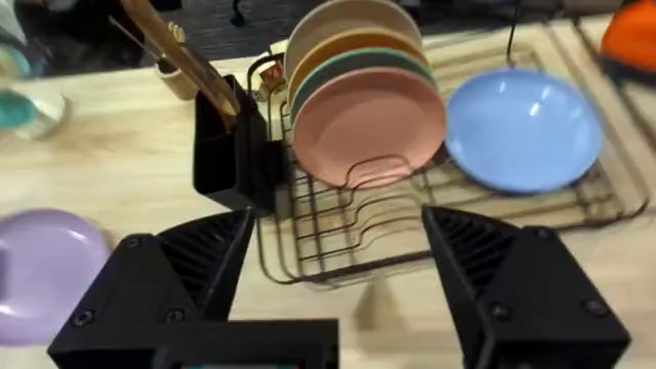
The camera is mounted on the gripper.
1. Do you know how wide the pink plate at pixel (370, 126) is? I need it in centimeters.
17.3 cm
